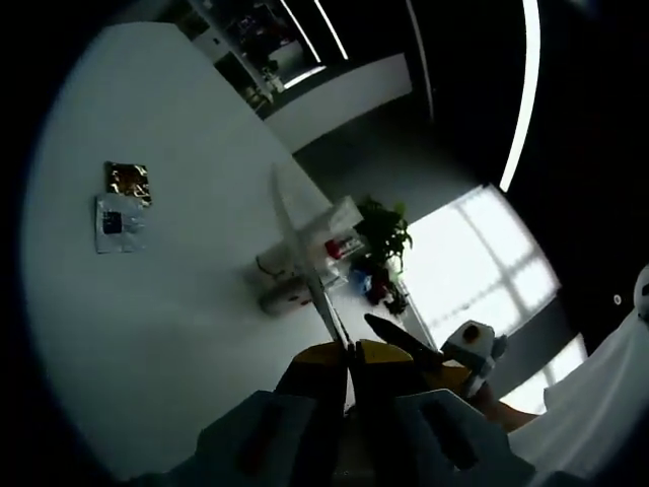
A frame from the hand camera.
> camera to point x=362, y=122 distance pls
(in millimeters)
around 3251 millimeters
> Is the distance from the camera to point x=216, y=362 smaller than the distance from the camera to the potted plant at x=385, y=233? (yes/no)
yes
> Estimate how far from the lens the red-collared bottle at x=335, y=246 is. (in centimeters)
around 32.0 centimeters
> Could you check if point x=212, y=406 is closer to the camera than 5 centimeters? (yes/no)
no
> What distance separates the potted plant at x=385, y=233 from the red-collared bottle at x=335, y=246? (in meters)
around 0.735 meters
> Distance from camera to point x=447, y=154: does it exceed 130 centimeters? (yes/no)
yes
